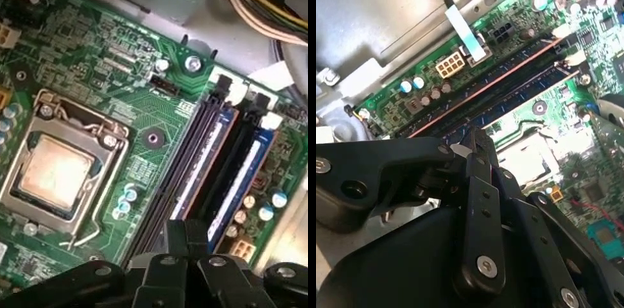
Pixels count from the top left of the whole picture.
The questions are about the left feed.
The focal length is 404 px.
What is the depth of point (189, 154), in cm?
20.7
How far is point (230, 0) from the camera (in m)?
0.192
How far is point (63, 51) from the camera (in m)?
0.205
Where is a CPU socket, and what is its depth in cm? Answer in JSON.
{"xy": [58, 173], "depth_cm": 20.9}
